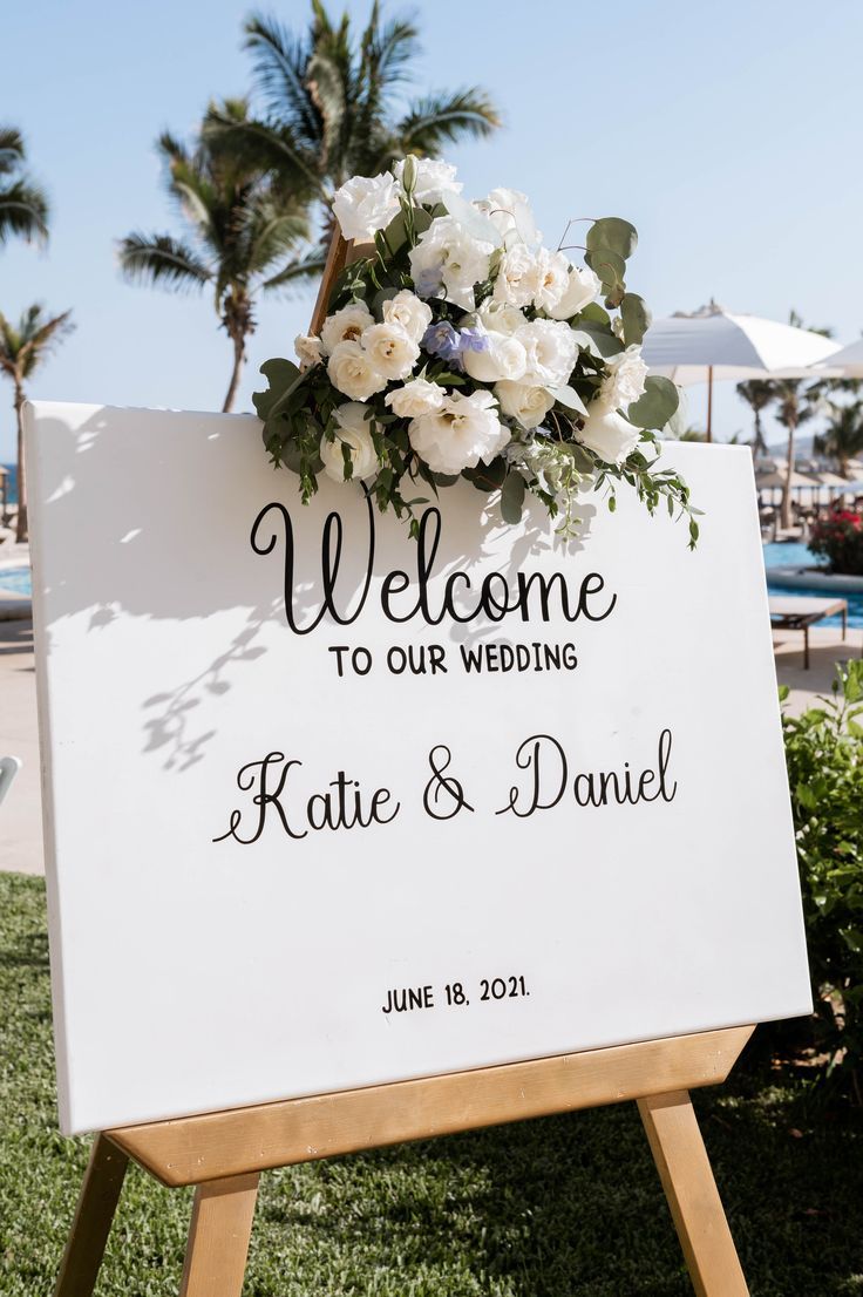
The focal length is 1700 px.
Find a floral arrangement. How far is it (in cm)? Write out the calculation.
Position in the image: (473, 359)
Edges: (328, 317), (667, 418)
Span in pixels = sqrt((667 - 328)**2 + (418 - 317)**2) = 354 px
Physical span ~ 32.7 cm
Depth = focal length * physical span / span in pixels = 1700 * 32.7 / 354 = 157.0 cm
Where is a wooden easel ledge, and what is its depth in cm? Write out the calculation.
Position in the image: (425, 1105)
Edges: (119, 1147), (741, 1048)
Span in pixels = sqrt((741 - 119)**2 + (1147 - 1048)**2) = 630 px
Physical span ~ 59.7 cm
Depth = focal length * physical span / span in pixels = 1700 * 59.7 / 630 = 161.1 cm
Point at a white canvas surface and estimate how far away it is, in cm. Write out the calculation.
Position in the image: (410, 877)
Edges: (40, 721), (787, 832)
Span in pixels = sqrt((787 - 40)**2 + (832 - 721)**2) = 755 px
Physical span ~ 71.4 cm
Depth = focal length * physical span / span in pixels = 1700 * 71.4 / 755 = 160.8 cm
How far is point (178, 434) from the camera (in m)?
1.56
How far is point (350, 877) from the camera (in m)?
1.60
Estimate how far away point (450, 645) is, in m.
1.66
